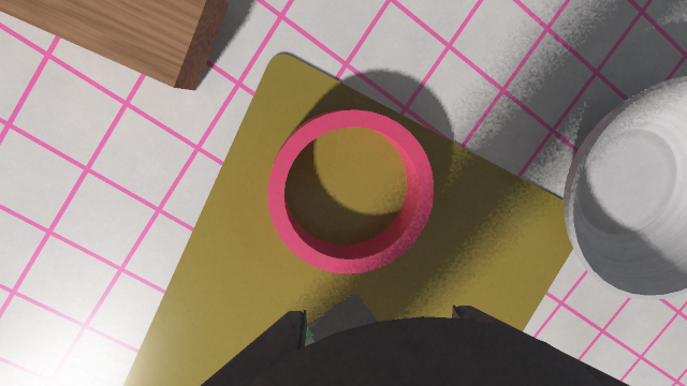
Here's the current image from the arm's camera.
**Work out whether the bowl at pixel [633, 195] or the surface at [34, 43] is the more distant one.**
bowl at pixel [633, 195]

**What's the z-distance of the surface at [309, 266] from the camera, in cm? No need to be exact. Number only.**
25

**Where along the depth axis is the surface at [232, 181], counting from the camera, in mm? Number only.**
234

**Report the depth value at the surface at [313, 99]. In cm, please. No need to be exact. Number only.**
23

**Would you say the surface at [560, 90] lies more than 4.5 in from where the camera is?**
Yep

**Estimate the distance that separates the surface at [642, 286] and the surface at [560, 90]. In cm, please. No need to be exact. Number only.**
13

